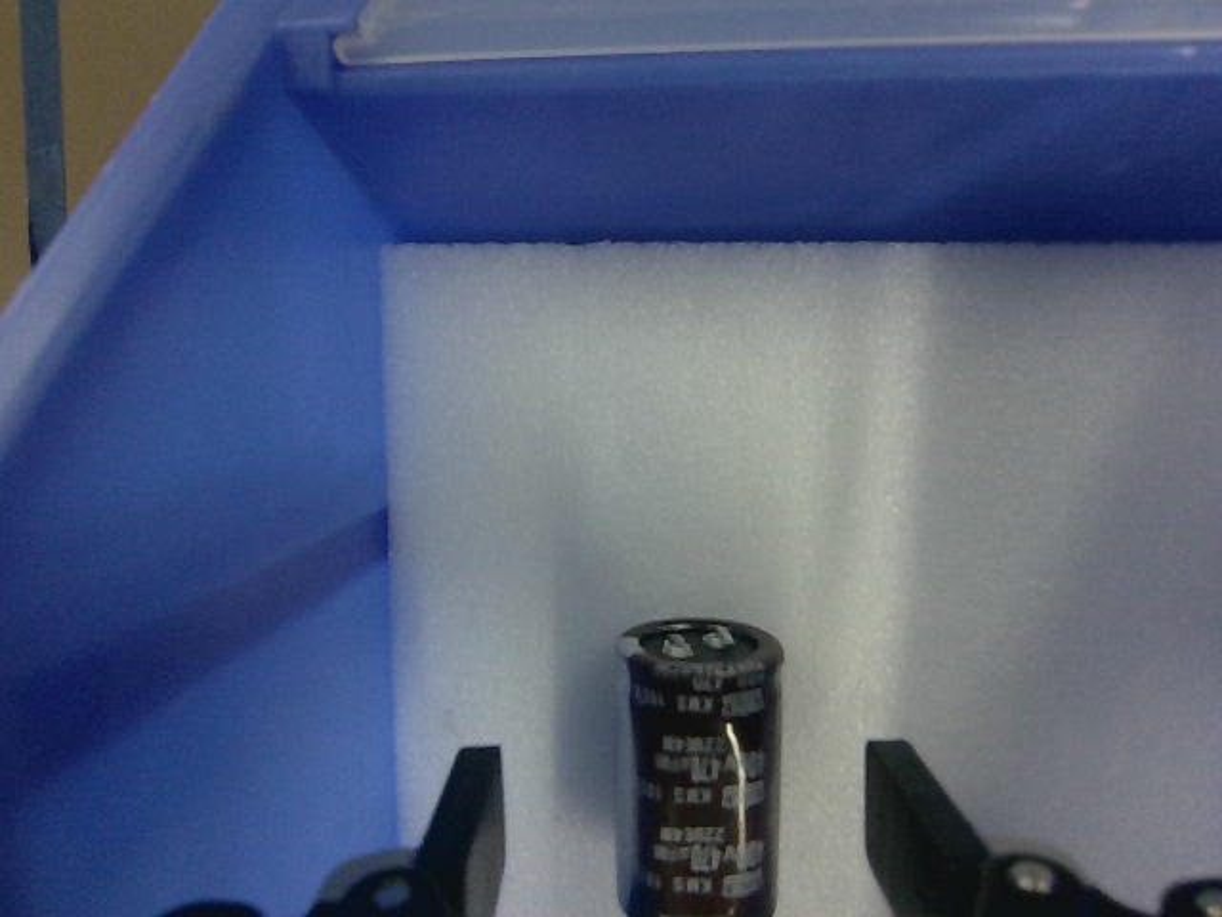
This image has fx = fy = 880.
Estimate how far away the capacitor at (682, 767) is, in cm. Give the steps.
Real size ~ 2.8 cm
Edge pixels: (619, 767), (778, 769)
Apparent size = sqrt((778 - 619)**2 + (769 - 767)**2) = 159 px
Depth = focal length * real size / apparent size = 880 * 2.8 / 159 = 15.5 cm
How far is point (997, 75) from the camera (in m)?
0.120
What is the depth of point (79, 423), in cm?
10.4
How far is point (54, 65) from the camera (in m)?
0.196
